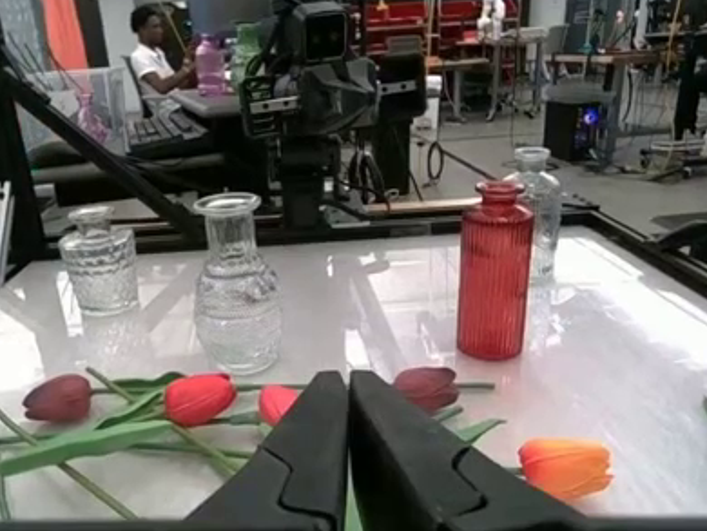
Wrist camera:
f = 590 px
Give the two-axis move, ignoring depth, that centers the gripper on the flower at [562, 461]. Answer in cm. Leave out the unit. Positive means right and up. (+13.2, -13.2)
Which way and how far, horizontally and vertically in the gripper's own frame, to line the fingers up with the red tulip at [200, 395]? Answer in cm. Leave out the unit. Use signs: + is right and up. (-7.1, -13.7)
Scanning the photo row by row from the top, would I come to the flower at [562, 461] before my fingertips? no
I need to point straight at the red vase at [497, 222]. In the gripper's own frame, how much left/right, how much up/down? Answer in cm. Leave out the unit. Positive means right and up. (+13.6, -4.0)
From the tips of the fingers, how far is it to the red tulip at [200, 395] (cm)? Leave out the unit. 28.5
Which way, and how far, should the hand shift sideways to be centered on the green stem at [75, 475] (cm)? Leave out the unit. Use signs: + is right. -13.6
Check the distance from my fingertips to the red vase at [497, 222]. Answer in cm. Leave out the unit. 34.6
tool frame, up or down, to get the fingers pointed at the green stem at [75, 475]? down
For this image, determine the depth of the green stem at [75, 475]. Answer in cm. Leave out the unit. 33.7
